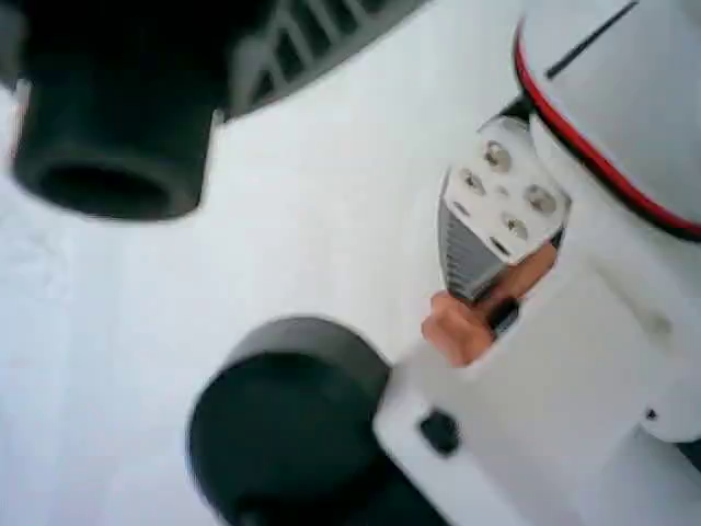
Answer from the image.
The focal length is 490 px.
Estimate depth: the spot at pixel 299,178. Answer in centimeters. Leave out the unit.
27.2
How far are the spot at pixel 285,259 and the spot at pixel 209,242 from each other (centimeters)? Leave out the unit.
4.3
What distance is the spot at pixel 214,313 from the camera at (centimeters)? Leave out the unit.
27.7
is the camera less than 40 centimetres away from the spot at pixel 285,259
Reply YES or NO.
YES.
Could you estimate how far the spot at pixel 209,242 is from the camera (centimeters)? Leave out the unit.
27.5
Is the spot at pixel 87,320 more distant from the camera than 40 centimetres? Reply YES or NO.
NO.
